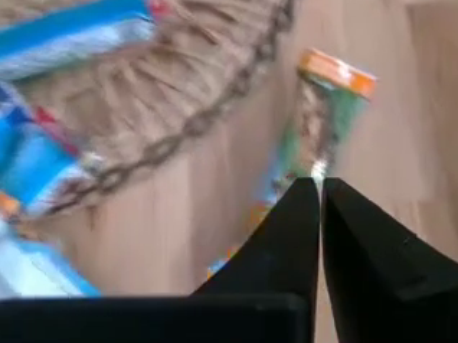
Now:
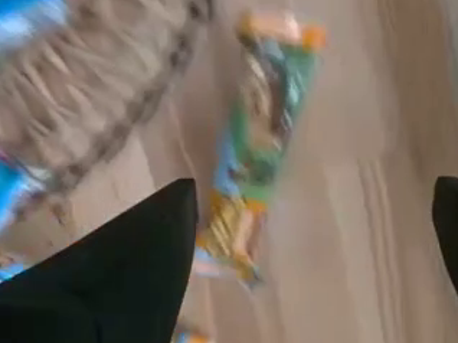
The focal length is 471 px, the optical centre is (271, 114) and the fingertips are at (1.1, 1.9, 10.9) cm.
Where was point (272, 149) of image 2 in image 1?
[316, 168]
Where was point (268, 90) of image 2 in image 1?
[318, 115]
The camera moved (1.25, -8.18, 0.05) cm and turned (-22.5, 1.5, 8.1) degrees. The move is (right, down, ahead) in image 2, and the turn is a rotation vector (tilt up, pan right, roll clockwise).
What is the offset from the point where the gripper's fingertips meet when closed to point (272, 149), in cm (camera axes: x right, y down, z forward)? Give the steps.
Same point in image 1: (316, 168)
Lens distortion: small
Without the rotation = (316, 168) rotated by (22.5, -1.5, -8.1) degrees = (299, -26)
Disparity in y = -26 − 149 = -175 px
Pixels from centre = -26 − 114 = -140 px
Depth = (focal length × move down − pixels from centre × move ahead) / disparity = (471 × (-8.18) − (-140) × 0.05) / (-175) = (-3852.78 − (-7)) / (-175) = -3845.78 / (-175) = 22.0 cm
Right of the camera = (x − centre x) × depth / focal length = (272 − 271) × 22.0 / 471 = 0.0 cm
Down from the camera = (y − centre y) × depth / focal length = (149 − 114) × 22.0 / 471 = 1.6 cm
Offset = (right, down, depth) − fingertips = (0.0, 1.6, 22.0) − (1.1, 1.9, 10.9) = (-1.1, -0.3, 11.1) cm
Between the fingers? no
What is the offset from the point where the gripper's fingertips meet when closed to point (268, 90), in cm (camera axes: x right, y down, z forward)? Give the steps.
Same point in image 1: (318, 115)
Lens distortion: small
Without the rotation = (318, 115) rotated by (22.5, -1.5, -8.1) degrees = (295, -86)
Disparity in y = -86 − 90 = -176 px
Pixels from centre = -86 − 114 = -200 px
Depth = (focal length × move down − pixels from centre × move ahead) / disparity = (471 × (-8.18) − (-200) × 0.05) / (-176) = (-3852.78 − (-10)) / (-176) = -3842.78 / (-176) = 21.8 cm
Right of the camera = (x − centre x) × depth / focal length = (268 − 271) × 21.8 / 471 = -0.1 cm
Down from the camera = (y − centre y) × depth / focal length = (90 − 114) × 21.8 / 471 = -1.1 cm
Offset = (right, down, depth) − fingertips = (-0.1, -1.1, 21.8) − (1.1, 1.9, 10.9) = (-1.2, -3.0, 10.9) cm
Between the fingers? no
